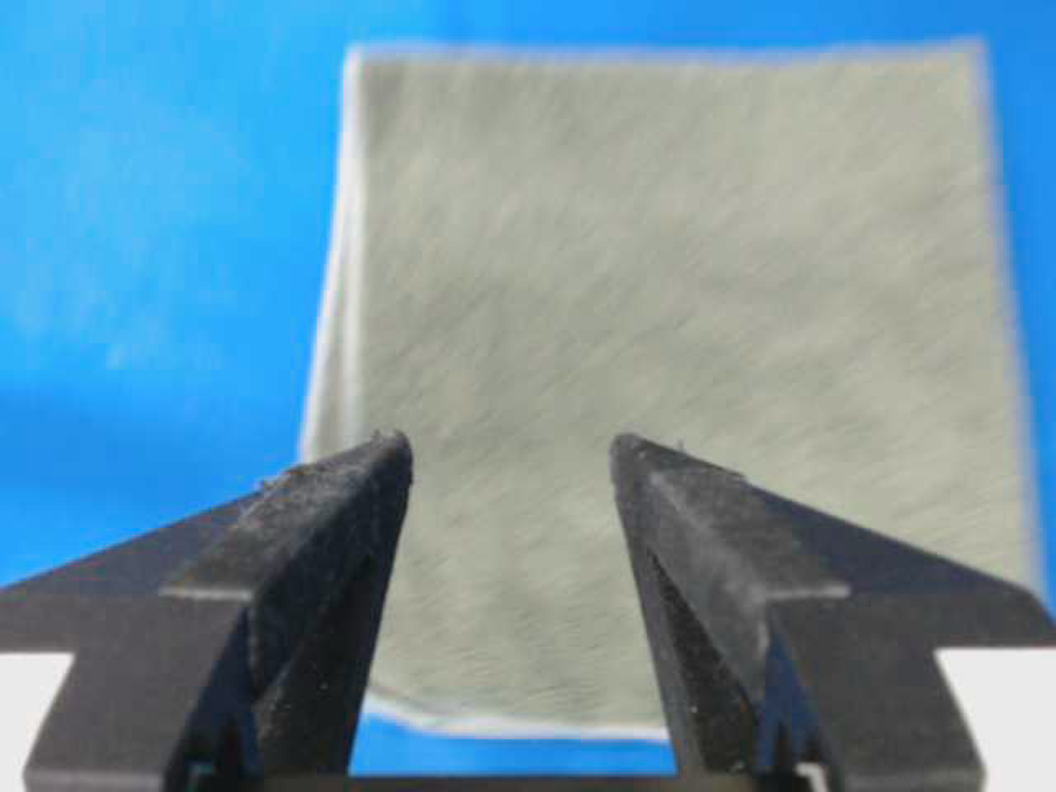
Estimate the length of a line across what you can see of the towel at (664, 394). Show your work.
Physical size ≈ 24.8 cm
Edges: (307, 399), (1019, 391)
Apparent size = √((1019 - 307)² + (399 - 391)²) = 712 px
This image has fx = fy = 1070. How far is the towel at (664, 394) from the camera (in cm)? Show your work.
Distance from the camera = focal length · physical size / apparent size = 1070 · 24.8 / 712 = 37.3 cm
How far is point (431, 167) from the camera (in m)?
0.398
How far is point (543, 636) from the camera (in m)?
0.344
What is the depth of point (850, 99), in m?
0.409
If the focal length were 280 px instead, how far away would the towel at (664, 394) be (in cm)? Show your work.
Distance from the camera = focal length · physical size / apparent size = 280 · 24.8 / 712 = 9.8 cm
